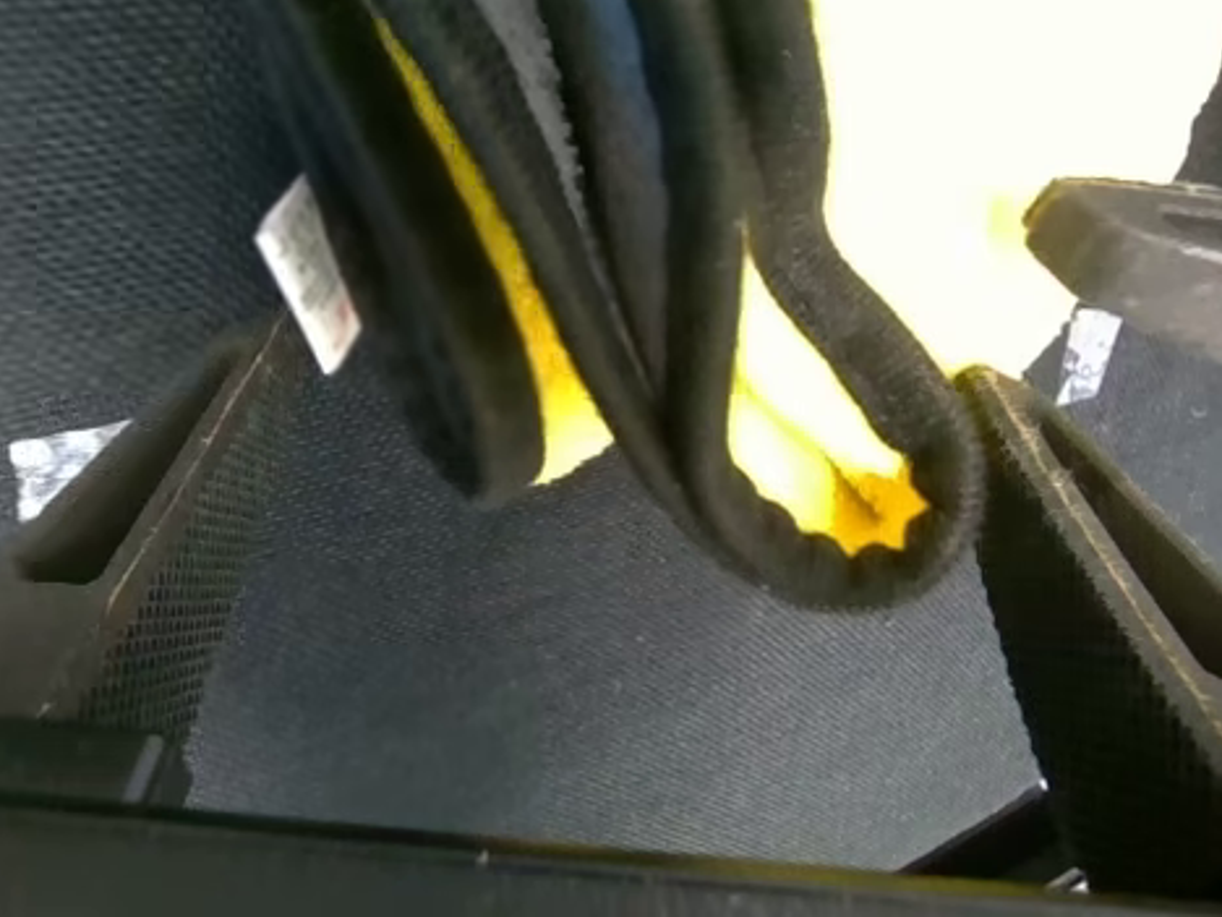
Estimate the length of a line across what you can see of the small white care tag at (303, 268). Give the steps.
Physical span ≈ 2.5 cm
Edges: (279, 202), (339, 367)
Span in the image = √((339 − 279)² + (367 − 202)²) = 176 px
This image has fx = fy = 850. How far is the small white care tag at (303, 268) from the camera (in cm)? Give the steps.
Distance = focal length × physical span ÷ span in the image = 850 × 2.5 ÷ 176 = 12.1 cm
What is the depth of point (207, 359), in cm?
10.7
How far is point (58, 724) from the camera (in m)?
0.061
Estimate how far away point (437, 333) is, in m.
0.117
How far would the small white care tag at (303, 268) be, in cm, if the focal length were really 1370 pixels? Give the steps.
Distance = focal length × physical span ÷ span in the image = 1370 × 2.5 ÷ 176 = 19.5 cm
